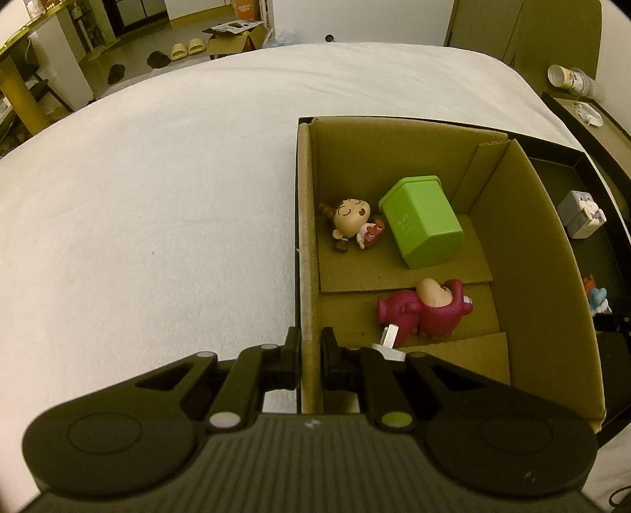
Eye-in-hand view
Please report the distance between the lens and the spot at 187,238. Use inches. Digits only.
9.8
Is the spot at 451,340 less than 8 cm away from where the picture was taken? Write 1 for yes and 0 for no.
0
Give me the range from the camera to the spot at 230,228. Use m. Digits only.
0.250
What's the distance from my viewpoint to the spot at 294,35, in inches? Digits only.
43.2
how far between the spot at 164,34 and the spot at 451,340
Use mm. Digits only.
2561
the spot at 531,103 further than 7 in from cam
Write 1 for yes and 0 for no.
1
